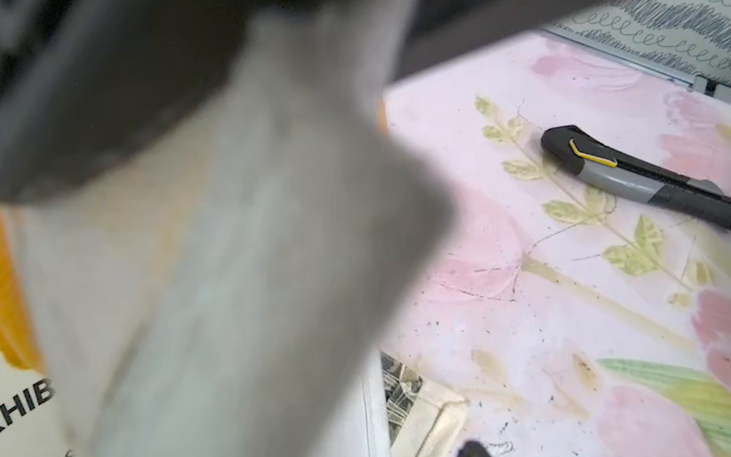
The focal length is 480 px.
Q1. Depth estimate for the spot at x=667, y=89, please.
A1. 17.7 in

Q2. Distance of the spot at x=706, y=180 from the lens?
A2. 15.0 in

Q3. At what distance from the camera does the spot at x=552, y=394 appear?
A3. 12.1 in

Q4. The spot at x=652, y=14 is how far from the camera?
A4. 19.8 in

Q5. Compute the depth of the spot at x=633, y=267 in camera coordinates.
A5. 14.0 in

Q6. Find the distance between the spot at x=552, y=394 and the spot at x=696, y=311.
A6. 4.7 in

